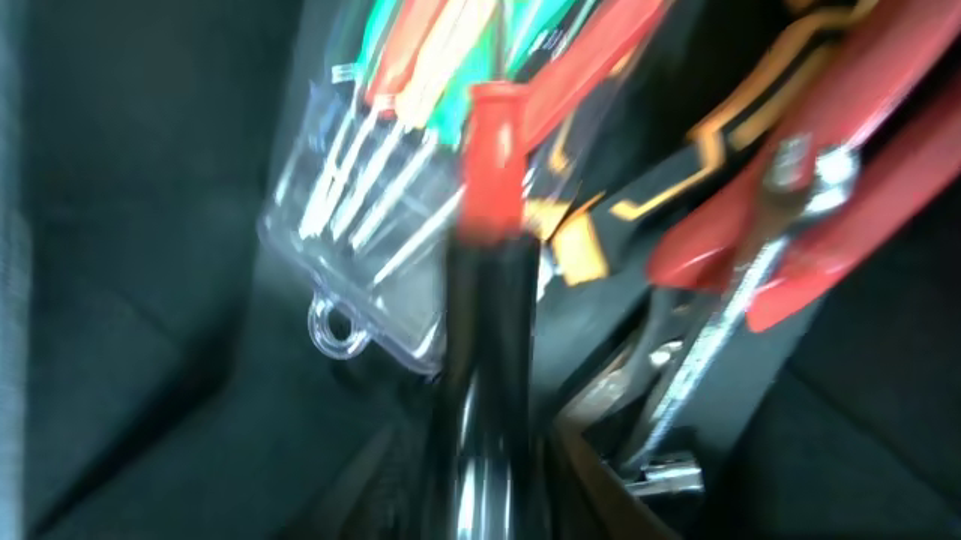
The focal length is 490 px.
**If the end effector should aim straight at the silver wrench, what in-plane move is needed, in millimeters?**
Approximately 65 mm right and 42 mm up.

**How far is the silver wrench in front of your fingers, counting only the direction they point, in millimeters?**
Still 23 mm.

